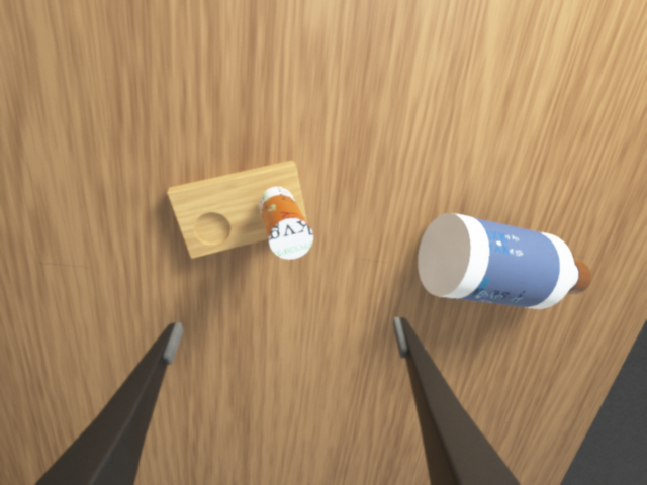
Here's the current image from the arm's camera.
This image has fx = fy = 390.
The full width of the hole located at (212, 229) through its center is 24 millimeters.
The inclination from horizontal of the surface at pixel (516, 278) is 5°.
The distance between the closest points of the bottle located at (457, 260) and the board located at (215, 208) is 102 millimeters.
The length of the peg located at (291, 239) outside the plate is 60 millimeters.
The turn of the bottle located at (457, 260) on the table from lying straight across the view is 16°.
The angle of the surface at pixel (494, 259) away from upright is 65°.
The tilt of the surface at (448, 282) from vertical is 0°.
